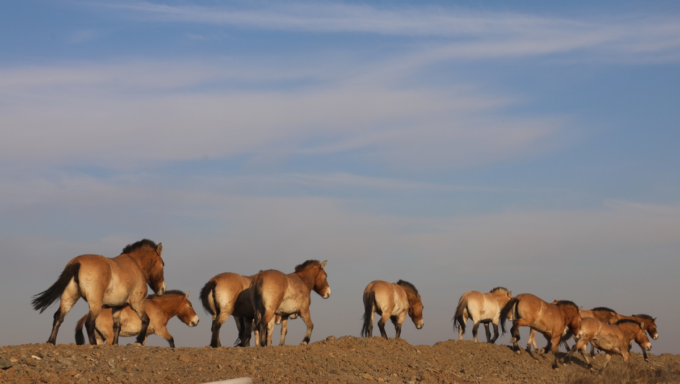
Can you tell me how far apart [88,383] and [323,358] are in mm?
5101

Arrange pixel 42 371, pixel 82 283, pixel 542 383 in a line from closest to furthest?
pixel 42 371
pixel 82 283
pixel 542 383

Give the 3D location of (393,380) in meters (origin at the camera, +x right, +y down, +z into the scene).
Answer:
(1.02, 3.63, 12.66)

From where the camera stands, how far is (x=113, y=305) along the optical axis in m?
13.8

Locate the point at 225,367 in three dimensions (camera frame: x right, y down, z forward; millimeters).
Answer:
(-1957, 3007, 11227)

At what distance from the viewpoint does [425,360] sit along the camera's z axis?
1533 cm

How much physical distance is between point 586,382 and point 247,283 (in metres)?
9.35

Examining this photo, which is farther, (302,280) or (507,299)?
(507,299)

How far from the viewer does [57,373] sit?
9.62 metres

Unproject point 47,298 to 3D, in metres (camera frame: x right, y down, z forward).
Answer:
(-5.48, 2.00, 12.30)

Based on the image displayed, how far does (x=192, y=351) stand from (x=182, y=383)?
7.21 ft

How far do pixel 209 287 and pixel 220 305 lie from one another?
549mm

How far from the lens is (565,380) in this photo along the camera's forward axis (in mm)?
17516

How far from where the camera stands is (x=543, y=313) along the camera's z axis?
19281mm

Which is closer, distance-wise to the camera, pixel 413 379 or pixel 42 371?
pixel 42 371

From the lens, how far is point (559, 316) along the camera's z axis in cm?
1953

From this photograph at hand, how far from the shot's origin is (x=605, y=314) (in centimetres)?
2522

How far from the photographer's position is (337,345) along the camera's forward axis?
14.7 m

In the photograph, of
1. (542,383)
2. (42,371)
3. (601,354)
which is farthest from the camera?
(601,354)

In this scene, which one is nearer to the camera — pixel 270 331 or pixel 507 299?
pixel 270 331

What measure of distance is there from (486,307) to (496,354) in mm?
4156

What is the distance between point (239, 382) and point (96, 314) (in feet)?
15.3

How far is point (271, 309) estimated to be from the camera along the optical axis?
1596cm
